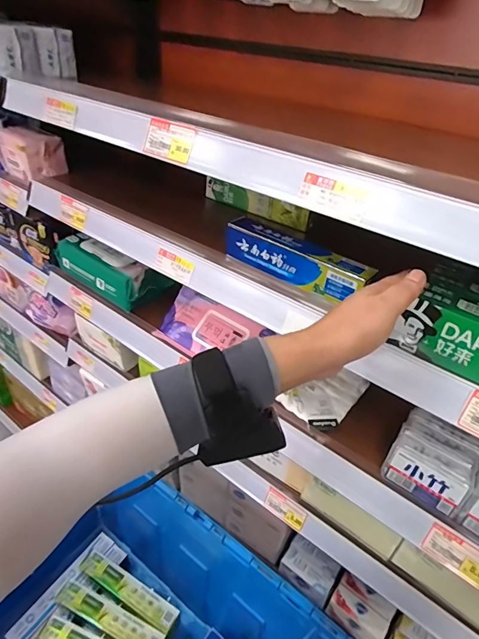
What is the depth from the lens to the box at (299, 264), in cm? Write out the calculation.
Edges: (226, 226), (363, 286)
Real size across the view: about 17.3 cm
Apparent size = sqrt((363 - 226)^2 + (286 - 226)^2) = 150 px
Focal length: about 400 px
Distance from the camera = focal length * real size / apparent size = 400 * 17.3 / 150 = 46.1 cm
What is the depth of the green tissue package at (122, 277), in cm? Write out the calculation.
Edges: (57, 243), (158, 297)
Real size across the view: about 20.8 cm
Apparent size = sqrt((158 - 57)^2 + (297 - 243)^2) = 115 px
Distance from the camera = focal length * real size / apparent size = 400 * 20.8 / 115 = 72.3 cm
